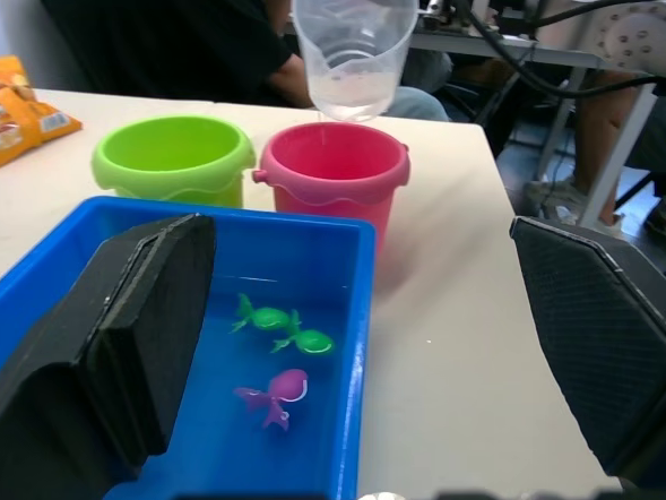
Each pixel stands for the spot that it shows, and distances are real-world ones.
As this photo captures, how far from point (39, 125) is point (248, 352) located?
0.447m

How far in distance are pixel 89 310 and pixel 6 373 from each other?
1.1 cm

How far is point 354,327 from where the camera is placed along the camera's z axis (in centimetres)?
22.2

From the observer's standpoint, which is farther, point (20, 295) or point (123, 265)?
point (20, 295)

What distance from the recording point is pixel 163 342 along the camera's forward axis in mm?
68

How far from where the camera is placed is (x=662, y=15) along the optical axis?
0.294 m

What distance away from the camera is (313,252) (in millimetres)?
293

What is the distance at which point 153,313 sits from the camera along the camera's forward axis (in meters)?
0.064

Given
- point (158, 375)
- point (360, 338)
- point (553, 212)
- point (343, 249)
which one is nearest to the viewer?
point (158, 375)

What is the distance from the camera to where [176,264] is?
72 millimetres

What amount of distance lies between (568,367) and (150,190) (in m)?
0.293

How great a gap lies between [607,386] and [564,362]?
1.2 centimetres

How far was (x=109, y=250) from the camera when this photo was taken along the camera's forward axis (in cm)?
7.2

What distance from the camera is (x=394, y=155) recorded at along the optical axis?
1.194 feet

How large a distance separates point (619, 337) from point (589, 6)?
1.059 ft

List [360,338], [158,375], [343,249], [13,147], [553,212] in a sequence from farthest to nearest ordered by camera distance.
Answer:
[553,212] > [13,147] > [343,249] > [360,338] > [158,375]

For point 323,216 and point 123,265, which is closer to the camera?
point 123,265

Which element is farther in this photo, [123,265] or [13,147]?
[13,147]

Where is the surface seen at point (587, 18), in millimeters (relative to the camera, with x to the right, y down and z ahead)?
(179, -163, 308)

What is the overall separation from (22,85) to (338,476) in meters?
0.626

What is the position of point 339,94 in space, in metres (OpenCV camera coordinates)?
(0.005, -0.129, 0.368)

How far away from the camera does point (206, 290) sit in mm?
91

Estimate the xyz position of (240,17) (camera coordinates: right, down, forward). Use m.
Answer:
(-0.179, -0.449, 0.857)
